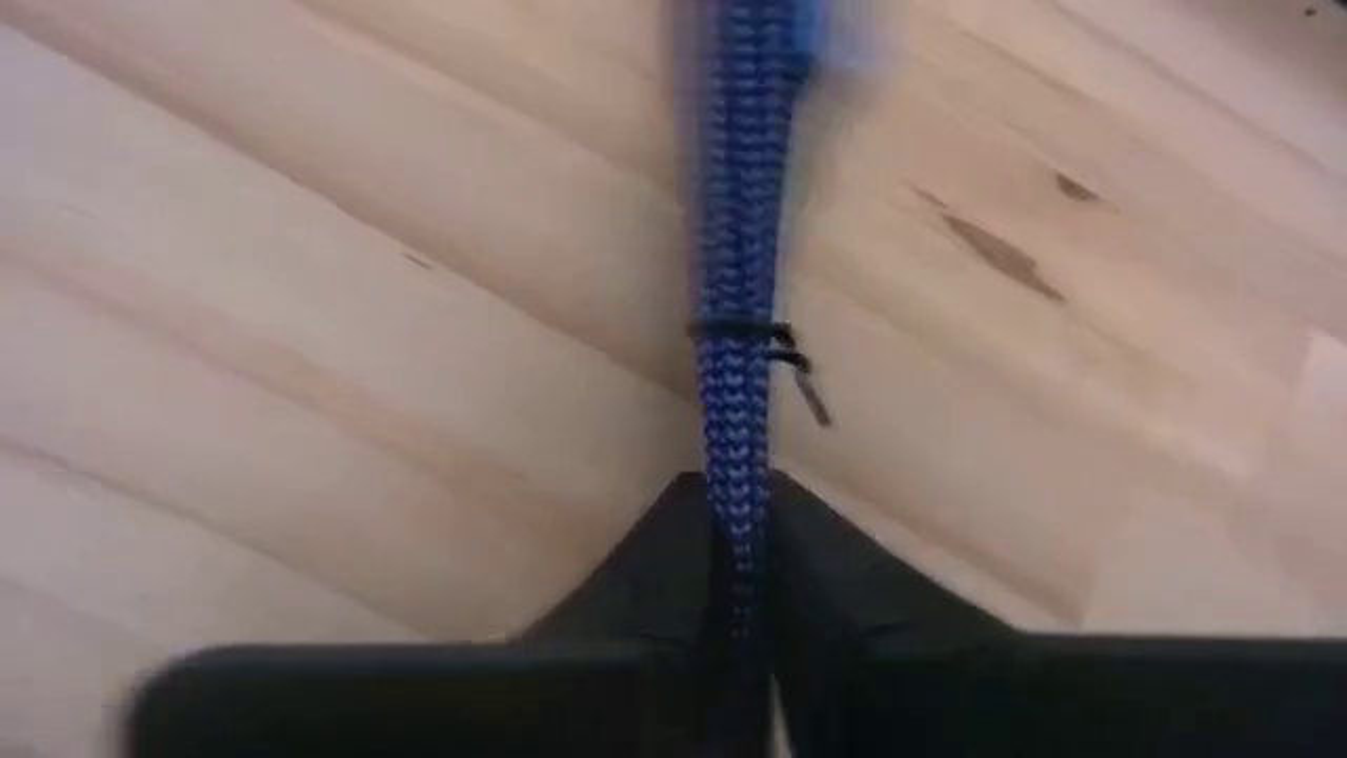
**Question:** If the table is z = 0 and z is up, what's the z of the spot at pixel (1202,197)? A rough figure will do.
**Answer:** 0 cm

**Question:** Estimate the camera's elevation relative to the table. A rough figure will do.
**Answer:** 10 cm

